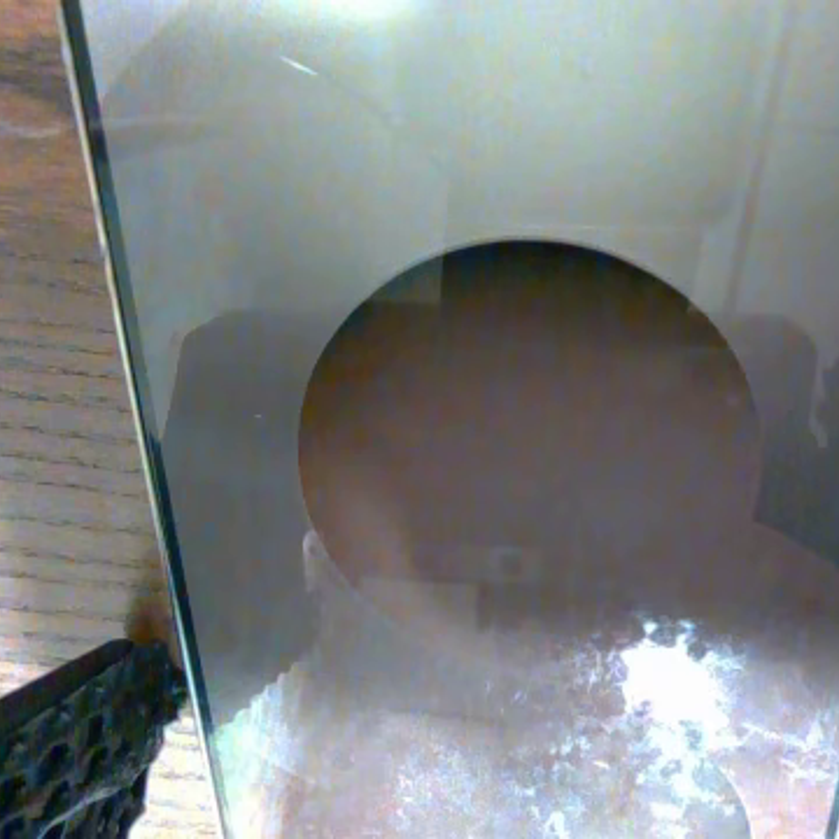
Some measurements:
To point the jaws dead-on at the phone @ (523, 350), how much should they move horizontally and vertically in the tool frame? right: 0 millimeters, up: 47 millimeters
